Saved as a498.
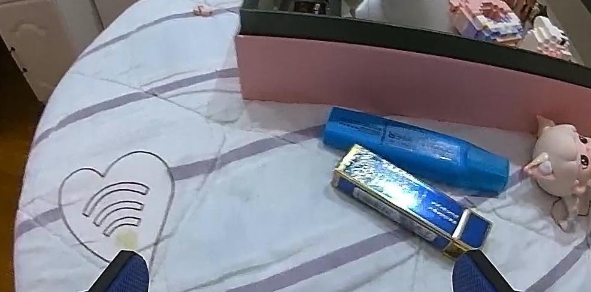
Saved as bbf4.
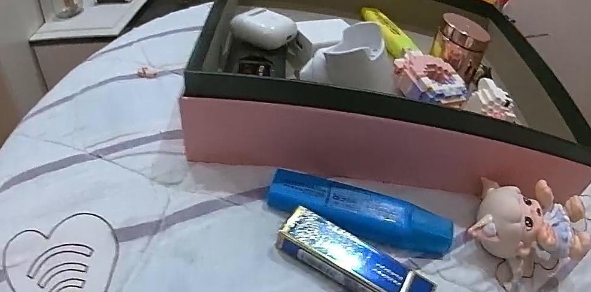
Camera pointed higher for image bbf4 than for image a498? Yes.
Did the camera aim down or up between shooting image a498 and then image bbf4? Up.
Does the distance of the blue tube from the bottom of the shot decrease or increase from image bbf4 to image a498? Increase.
